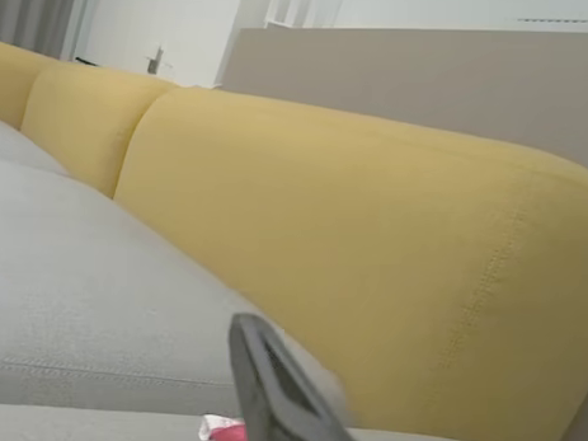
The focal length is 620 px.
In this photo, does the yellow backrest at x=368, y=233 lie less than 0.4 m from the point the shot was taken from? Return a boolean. False
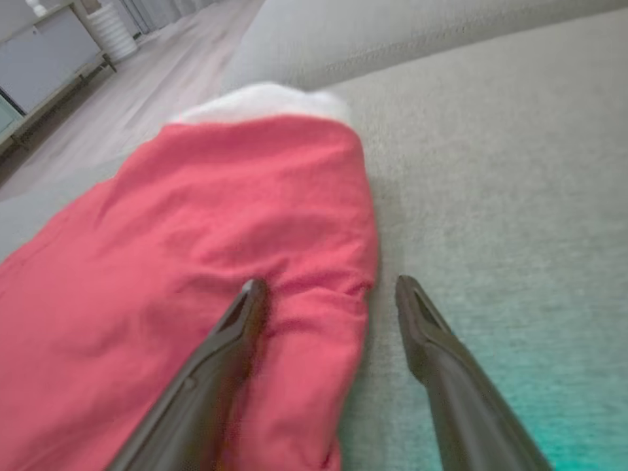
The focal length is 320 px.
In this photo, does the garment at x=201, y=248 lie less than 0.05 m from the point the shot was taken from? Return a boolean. False
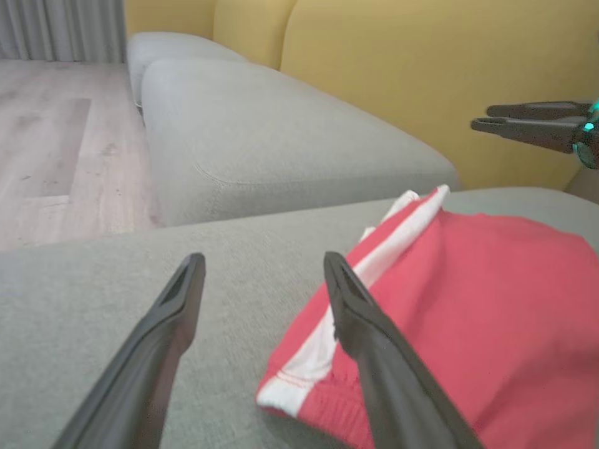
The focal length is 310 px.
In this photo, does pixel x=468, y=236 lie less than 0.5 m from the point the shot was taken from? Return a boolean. True
